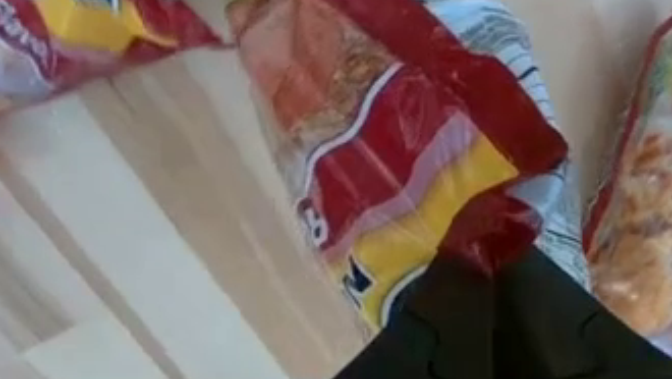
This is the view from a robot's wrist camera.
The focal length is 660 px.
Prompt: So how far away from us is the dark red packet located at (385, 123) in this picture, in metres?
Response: Somewhere near 0.110 metres.

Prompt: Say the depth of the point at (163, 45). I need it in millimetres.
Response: The camera is 198 millimetres from the point at (163, 45).

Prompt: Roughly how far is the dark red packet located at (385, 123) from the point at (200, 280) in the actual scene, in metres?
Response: They're about 0.181 metres apart.

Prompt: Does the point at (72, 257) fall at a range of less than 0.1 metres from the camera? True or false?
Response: False

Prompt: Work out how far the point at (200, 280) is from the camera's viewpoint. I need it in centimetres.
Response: Maybe 27.4 centimetres.

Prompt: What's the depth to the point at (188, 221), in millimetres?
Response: 262 millimetres or so.

